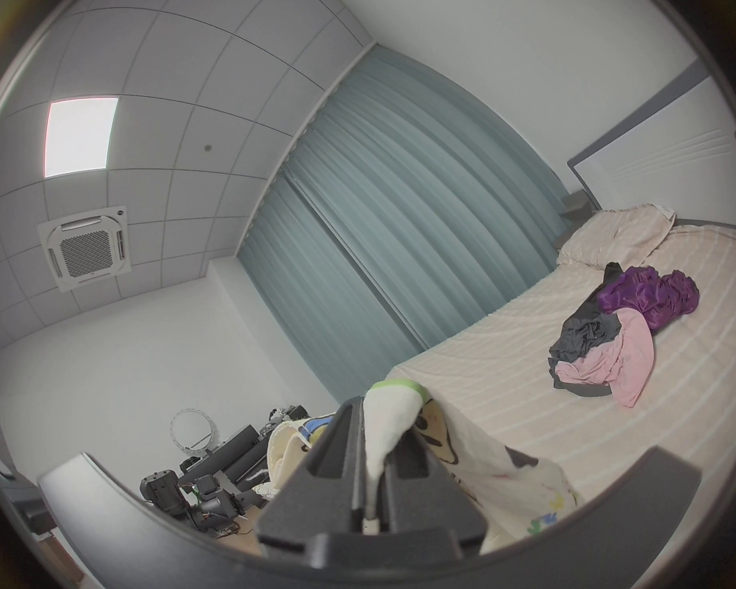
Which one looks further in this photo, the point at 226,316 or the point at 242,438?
the point at 226,316

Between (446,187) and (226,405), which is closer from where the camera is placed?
(446,187)

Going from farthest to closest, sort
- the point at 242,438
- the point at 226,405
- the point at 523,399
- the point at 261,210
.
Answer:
the point at 261,210, the point at 226,405, the point at 242,438, the point at 523,399

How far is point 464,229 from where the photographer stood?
1.48 m

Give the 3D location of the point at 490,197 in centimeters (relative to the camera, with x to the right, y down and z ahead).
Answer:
(92.7, -73.0, 133.1)

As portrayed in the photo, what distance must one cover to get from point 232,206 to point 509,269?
2970mm

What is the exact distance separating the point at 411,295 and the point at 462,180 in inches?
41.21

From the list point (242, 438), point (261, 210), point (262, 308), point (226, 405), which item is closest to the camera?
point (242, 438)

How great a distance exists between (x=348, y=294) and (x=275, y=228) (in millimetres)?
1281

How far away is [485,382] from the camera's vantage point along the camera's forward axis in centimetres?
74.5

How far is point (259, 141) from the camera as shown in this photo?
1639 mm

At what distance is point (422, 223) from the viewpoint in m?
1.62

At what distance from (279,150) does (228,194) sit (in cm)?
76.2

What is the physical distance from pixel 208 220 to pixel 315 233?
54.35 inches

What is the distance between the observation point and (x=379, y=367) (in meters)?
2.16

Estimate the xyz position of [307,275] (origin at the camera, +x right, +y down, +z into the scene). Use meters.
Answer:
(-0.694, -0.215, 2.302)

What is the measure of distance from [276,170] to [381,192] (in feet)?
4.63

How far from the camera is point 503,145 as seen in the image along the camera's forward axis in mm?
1175

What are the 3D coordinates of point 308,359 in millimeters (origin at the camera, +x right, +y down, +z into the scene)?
(-812, 895, 2697)

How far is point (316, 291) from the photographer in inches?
90.51

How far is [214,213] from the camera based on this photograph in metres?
1.97

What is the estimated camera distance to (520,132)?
1052mm

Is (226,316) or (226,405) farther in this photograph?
(226,316)
